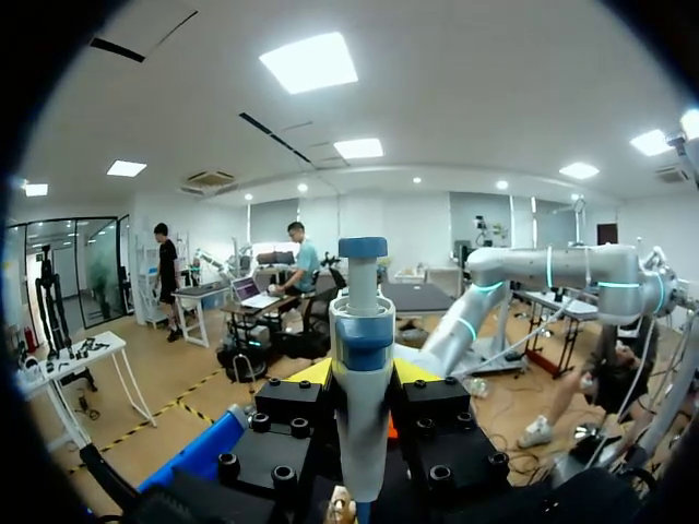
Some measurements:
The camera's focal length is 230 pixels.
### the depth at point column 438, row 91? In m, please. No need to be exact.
~1.47 m.

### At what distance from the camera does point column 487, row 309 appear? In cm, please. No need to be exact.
~54 cm.

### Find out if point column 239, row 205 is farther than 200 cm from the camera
Yep.

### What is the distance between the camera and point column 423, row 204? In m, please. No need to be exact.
~5.14 m.

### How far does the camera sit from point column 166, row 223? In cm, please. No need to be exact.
~335 cm.

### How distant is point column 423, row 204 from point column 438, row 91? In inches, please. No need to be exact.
~148 in.

